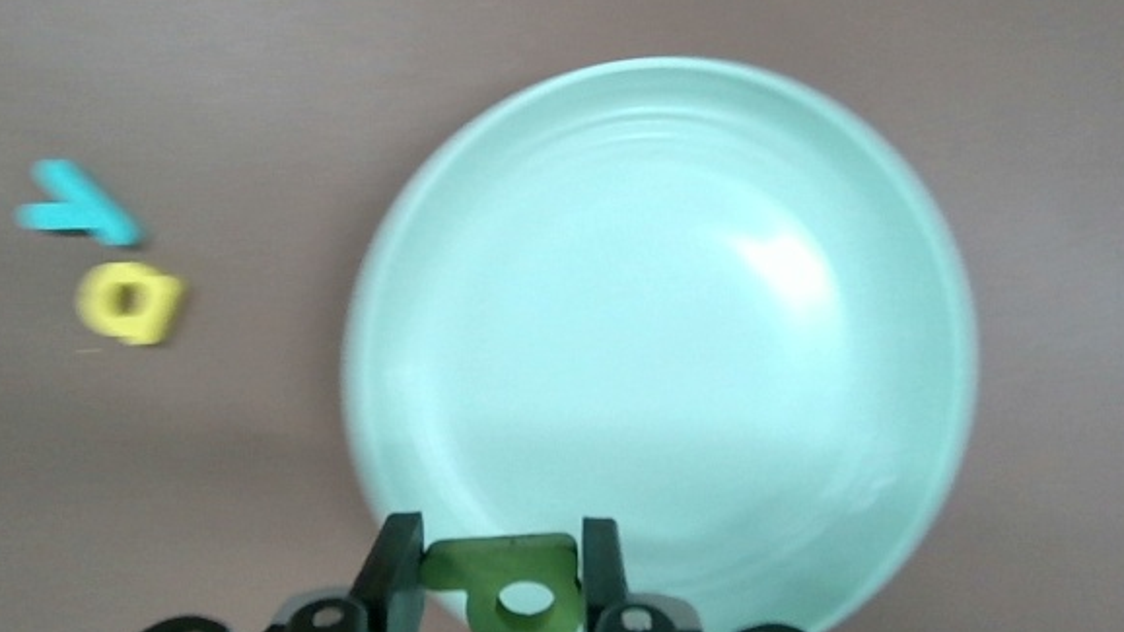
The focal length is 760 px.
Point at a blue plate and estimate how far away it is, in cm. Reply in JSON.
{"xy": [664, 296], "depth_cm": 25.8}
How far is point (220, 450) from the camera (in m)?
0.255
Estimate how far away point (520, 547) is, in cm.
15.2
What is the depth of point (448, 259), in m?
0.245
